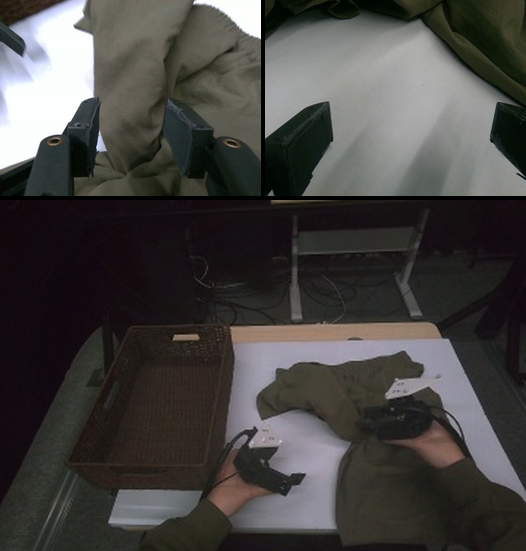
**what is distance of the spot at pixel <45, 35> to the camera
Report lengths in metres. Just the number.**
0.267

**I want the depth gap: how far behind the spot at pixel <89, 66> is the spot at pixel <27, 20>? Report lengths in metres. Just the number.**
0.061

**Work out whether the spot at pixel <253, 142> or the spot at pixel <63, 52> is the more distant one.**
spot at pixel <63, 52>

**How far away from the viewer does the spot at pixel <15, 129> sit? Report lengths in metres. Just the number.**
0.183

